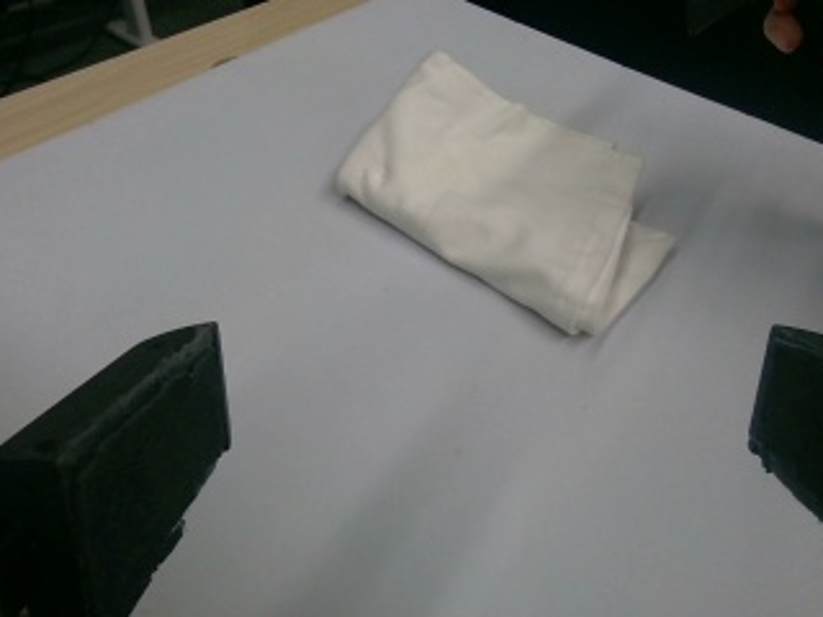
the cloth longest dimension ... 200 millimetres
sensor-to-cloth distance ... 347 millimetres
